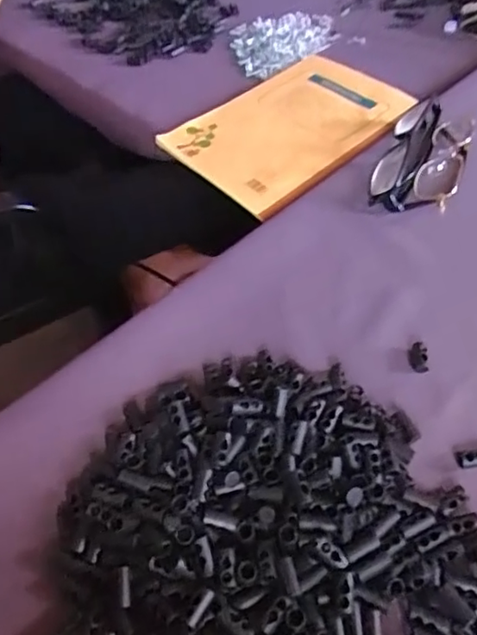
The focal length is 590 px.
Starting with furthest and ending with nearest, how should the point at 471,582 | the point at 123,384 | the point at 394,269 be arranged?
1. the point at 394,269
2. the point at 123,384
3. the point at 471,582

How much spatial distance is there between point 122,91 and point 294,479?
1.579 feet

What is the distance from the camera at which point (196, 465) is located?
322 millimetres

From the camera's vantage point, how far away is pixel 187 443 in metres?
0.332

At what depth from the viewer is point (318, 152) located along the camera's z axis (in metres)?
0.517

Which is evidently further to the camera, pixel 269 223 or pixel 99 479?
pixel 269 223

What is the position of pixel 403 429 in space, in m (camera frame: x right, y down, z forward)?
(0.094, 0.064, 0.340)

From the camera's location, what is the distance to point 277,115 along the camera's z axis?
0.560 metres

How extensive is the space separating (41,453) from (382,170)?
32.7 cm

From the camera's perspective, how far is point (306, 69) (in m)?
0.610

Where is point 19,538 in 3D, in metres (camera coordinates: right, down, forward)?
(-0.117, 0.118, 0.323)

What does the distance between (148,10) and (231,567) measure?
2.248ft

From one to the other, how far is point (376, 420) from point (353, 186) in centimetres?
21.4

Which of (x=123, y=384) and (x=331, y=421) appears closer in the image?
(x=331, y=421)

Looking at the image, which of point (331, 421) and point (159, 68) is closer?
point (331, 421)

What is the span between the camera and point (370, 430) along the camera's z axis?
0.330m

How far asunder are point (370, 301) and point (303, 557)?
0.585ft

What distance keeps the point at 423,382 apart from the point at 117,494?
191mm

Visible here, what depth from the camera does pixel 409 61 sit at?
649mm

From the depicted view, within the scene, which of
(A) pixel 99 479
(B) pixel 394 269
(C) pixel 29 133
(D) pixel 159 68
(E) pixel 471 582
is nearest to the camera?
(E) pixel 471 582

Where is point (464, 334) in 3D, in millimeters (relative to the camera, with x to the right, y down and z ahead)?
(147, 11, 385)

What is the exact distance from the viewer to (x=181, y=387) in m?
0.360

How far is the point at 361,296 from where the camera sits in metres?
0.406
